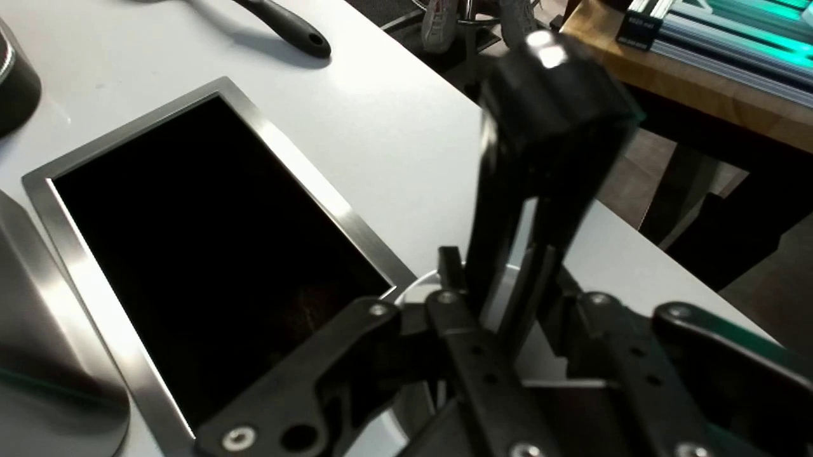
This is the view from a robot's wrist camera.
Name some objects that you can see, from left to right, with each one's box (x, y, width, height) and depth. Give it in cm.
- stainless steel container: [0, 192, 130, 265]; 23.4 cm
- black tray with silver frame: [23, 77, 392, 379]; 35.1 cm
- black kitchen utensil: [234, 0, 98, 59]; 44.3 cm
- wooden table: [561, 0, 252, 290]; 50.0 cm

